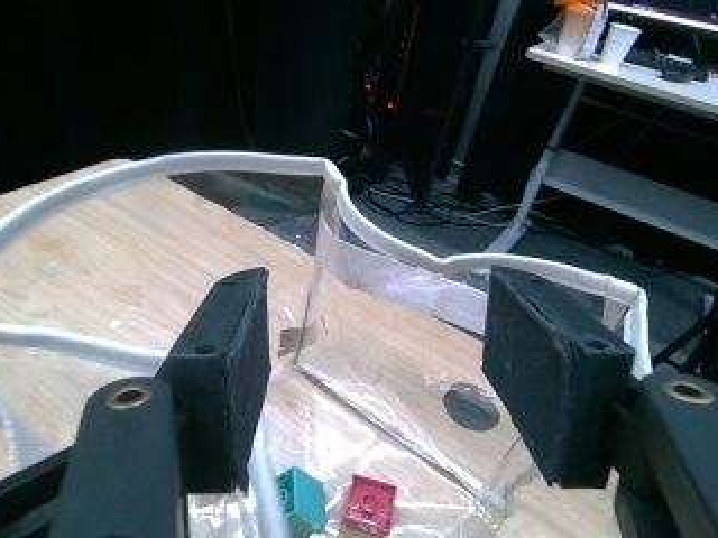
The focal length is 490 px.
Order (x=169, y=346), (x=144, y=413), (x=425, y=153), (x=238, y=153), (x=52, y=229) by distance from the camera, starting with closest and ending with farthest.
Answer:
1. (x=144, y=413)
2. (x=238, y=153)
3. (x=169, y=346)
4. (x=52, y=229)
5. (x=425, y=153)

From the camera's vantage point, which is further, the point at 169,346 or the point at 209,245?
the point at 209,245

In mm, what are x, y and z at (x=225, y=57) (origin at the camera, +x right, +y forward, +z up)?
(-407, 1463, 645)

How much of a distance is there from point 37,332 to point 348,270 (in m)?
0.166

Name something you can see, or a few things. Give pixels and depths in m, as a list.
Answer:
- red block (371,501): 0.321 m
- green block (301,498): 0.299 m

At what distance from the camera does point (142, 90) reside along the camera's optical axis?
1486mm

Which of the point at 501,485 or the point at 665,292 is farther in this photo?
the point at 665,292

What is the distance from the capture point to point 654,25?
1462 mm

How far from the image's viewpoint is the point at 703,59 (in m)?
1.454

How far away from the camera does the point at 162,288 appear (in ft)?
1.515

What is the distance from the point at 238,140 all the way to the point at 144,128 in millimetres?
304

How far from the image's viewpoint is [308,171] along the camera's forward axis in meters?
0.259

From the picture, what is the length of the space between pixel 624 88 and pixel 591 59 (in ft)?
0.423

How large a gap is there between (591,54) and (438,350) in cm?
117.1

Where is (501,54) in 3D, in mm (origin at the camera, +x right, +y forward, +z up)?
(502, 1742, 759)

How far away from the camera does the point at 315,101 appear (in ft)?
4.925

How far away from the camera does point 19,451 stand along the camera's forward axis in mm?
157

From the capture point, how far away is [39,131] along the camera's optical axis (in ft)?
4.170
